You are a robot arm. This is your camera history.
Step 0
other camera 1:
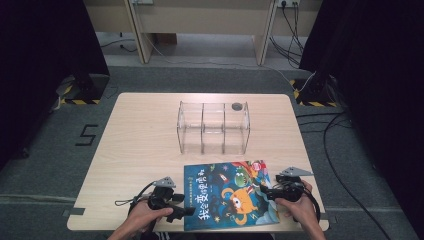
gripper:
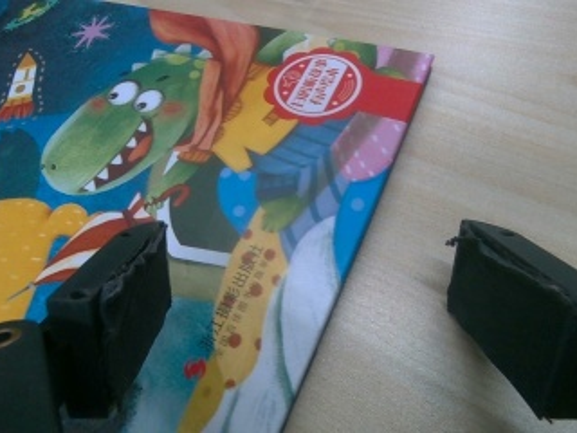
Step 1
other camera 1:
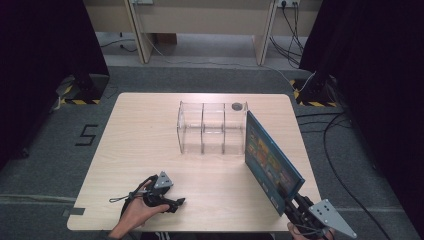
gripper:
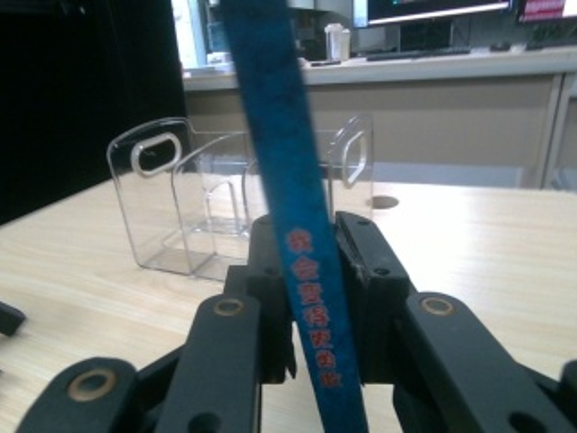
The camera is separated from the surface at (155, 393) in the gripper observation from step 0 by nine centimetres.
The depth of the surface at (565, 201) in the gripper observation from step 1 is fifty-two centimetres.
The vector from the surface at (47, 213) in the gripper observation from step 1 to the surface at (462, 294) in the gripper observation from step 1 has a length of sixty-three centimetres.
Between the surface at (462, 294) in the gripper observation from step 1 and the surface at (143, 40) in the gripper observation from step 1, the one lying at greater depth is the surface at (143, 40) in the gripper observation from step 1.
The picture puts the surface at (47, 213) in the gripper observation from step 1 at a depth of sixty-four centimetres.
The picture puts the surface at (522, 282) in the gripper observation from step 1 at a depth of thirty-seven centimetres.
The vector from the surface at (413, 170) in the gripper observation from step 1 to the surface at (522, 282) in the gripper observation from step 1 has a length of one hundred forty centimetres.
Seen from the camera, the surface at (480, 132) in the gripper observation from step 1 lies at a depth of one hundred fifty-five centimetres.
